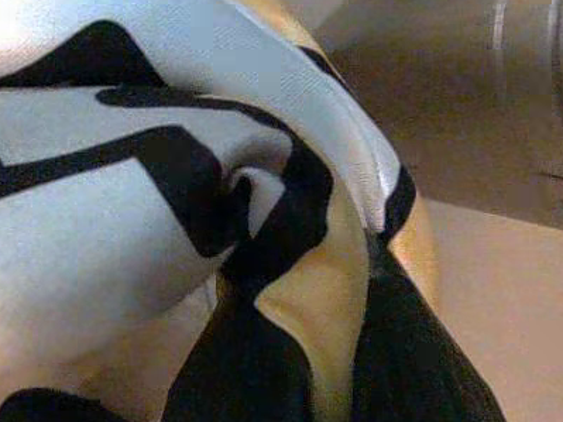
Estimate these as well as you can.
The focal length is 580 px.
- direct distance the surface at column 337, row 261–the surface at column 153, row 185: 1 in
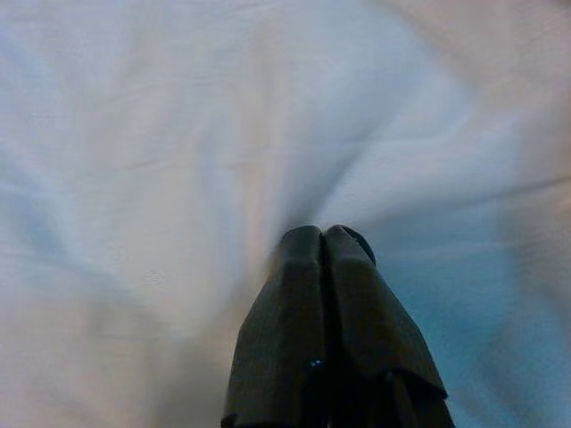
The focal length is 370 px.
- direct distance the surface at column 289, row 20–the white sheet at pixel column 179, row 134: 2 in
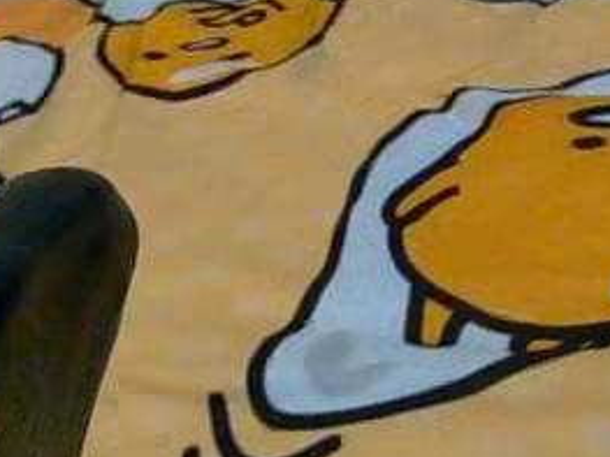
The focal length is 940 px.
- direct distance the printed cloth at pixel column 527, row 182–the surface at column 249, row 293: 4 in
